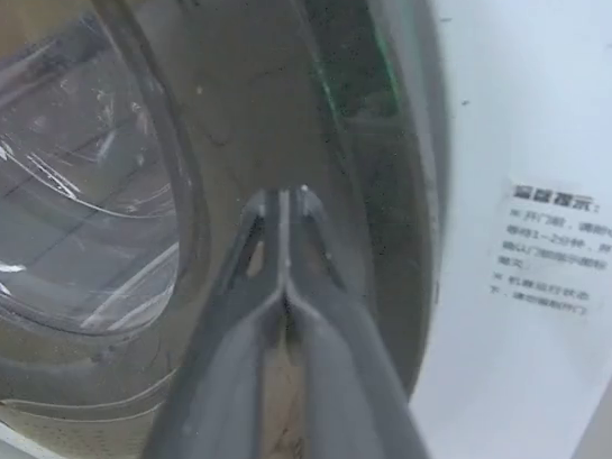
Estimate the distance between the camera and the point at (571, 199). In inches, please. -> 5.7
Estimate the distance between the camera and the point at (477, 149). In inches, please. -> 5.7
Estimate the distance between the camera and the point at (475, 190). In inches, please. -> 6.0
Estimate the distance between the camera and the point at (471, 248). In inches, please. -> 6.4
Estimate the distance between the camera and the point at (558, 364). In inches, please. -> 7.1
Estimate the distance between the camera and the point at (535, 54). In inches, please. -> 5.0
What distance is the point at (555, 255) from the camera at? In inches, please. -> 6.2
